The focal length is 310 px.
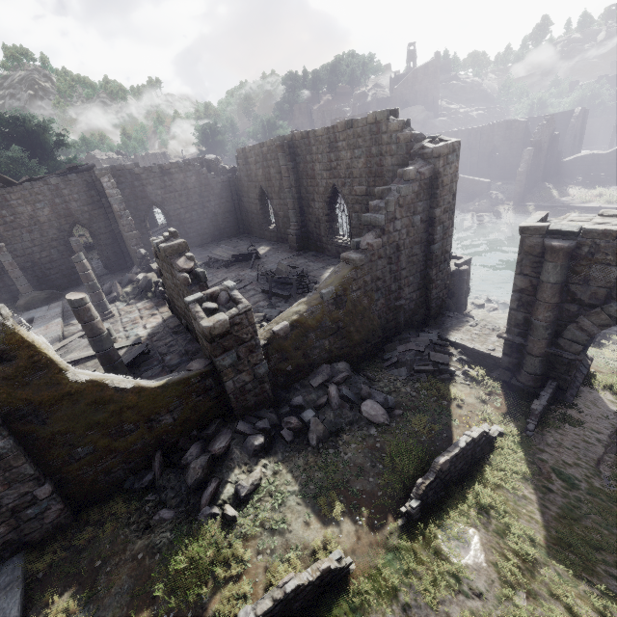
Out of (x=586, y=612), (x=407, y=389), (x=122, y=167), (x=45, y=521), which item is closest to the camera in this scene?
(x=586, y=612)

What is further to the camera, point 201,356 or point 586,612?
point 201,356

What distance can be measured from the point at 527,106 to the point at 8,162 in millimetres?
85287

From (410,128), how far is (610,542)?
1364 cm

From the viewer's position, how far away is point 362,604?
5504mm

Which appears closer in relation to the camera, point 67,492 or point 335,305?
point 67,492

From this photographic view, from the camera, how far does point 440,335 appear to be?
43.3 ft

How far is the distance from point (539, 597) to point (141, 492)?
28.7 feet

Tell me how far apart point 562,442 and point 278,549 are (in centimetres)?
788

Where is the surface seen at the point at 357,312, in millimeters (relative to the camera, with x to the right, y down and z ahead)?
(1835, 163, 11625)

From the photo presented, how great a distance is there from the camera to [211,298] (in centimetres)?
884

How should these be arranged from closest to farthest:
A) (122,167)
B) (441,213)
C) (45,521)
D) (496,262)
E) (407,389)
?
(45,521), (407,389), (441,213), (122,167), (496,262)

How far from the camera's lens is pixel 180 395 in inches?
327

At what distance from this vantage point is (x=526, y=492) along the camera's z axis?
7082 mm

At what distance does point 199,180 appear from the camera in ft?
82.6

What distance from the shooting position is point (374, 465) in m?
8.21

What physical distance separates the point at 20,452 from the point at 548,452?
40.5 ft

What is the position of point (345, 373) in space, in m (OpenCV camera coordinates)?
(1.30, 2.27, 10.78)

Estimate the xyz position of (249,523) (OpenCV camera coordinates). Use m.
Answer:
(-1.35, 4.88, 7.01)

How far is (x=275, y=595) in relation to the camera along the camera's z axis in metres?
5.08

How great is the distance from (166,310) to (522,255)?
14771 mm

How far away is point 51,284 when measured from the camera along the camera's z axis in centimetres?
2164
